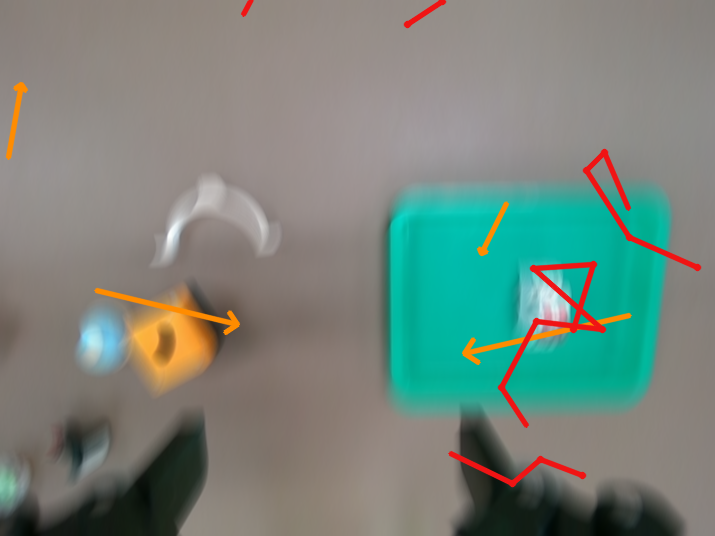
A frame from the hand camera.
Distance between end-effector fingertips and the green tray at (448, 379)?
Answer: Close to 17 in.
